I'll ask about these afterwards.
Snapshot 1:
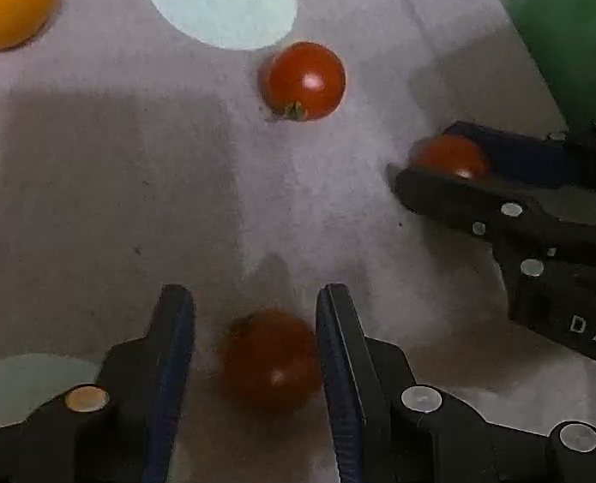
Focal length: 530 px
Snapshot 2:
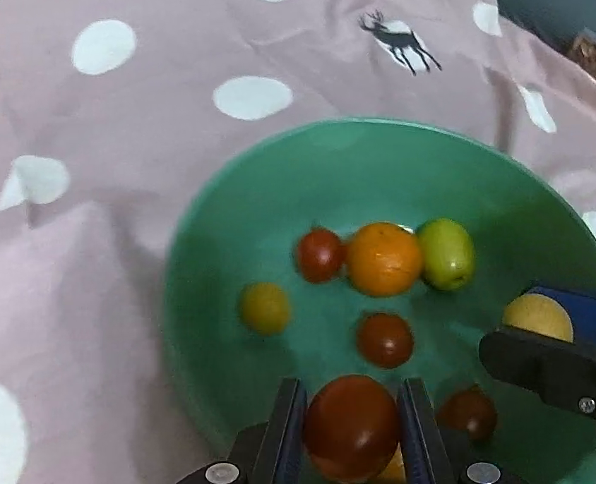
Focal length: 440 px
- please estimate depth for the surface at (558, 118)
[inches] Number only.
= 17.3
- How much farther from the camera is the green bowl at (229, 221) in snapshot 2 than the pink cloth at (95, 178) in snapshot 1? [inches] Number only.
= 2.4
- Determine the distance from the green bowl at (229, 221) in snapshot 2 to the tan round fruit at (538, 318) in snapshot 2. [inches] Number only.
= 5.8
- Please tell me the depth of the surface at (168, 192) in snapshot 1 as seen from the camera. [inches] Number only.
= 6.3
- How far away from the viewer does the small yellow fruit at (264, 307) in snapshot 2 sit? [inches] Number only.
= 8.8
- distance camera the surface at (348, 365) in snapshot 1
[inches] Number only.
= 3.7
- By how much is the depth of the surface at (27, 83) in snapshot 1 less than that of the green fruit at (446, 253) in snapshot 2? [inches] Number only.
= 3.3
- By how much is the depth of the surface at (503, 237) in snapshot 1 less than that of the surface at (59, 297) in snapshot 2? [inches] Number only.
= 2.9
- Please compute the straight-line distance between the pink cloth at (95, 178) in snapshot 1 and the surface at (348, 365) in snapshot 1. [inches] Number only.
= 4.0
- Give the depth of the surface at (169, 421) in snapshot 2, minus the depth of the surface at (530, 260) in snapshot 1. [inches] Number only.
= 1.3
